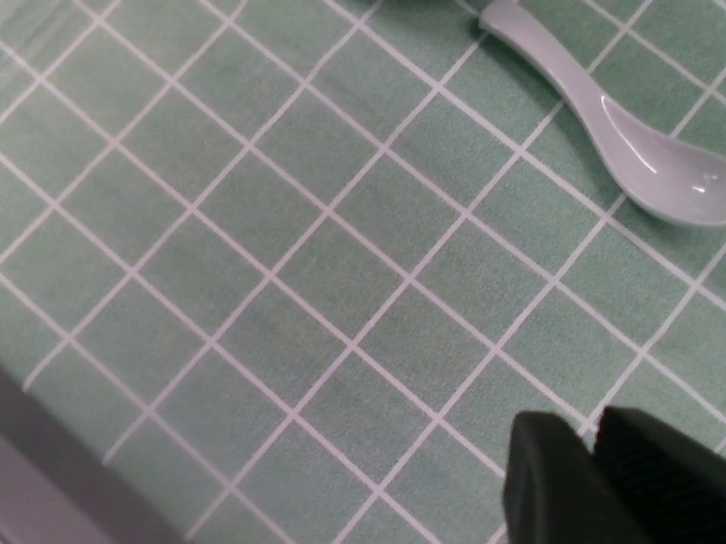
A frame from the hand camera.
- How far is the surface at (669, 327) from me, looking through this camera?
- 30.6 cm.
- For this image, determine the depth of the surface at (82, 96).
- 31.7 cm.
- is the surface at (5, 218) further away than 50 cm from cam
(Y/N)
- N.
- Let me know the depth of the surface at (248, 211).
- 30.9 cm.
- what depth is the surface at (500, 152) at
- 31.9 cm.
